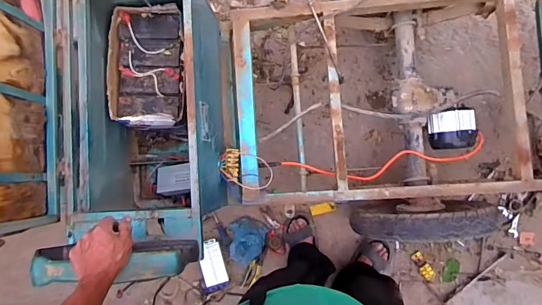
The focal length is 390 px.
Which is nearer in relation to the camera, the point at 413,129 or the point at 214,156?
the point at 214,156

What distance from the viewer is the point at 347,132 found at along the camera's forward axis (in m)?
1.465

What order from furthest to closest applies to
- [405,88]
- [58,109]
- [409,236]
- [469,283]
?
[469,283], [405,88], [409,236], [58,109]

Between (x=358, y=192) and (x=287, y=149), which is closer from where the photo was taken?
(x=358, y=192)

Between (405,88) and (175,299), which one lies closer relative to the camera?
(405,88)

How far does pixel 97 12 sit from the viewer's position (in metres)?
1.051

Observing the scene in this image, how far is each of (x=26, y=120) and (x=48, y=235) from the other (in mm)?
1057

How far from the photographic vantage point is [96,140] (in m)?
1.018

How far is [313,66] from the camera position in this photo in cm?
149.8

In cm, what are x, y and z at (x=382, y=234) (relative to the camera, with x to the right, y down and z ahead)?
(31.2, 22.9, 108.0)

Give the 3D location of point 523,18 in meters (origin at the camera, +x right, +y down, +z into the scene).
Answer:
(0.911, -0.484, 1.396)

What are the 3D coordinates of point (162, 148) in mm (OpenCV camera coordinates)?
(-358, -12, 1277)

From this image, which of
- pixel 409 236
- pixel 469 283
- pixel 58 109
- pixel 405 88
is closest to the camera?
pixel 58 109

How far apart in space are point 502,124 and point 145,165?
125.0cm

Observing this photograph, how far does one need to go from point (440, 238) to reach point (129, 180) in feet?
3.058

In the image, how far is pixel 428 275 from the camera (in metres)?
1.426

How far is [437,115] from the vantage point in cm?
118.1

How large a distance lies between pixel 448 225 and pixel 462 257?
1.713 ft

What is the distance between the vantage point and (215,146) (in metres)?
1.106

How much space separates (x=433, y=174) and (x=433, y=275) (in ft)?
1.472

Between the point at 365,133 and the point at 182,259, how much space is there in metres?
0.913

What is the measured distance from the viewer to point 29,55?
0.889 metres

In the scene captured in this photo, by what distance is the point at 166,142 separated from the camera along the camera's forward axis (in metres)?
1.269
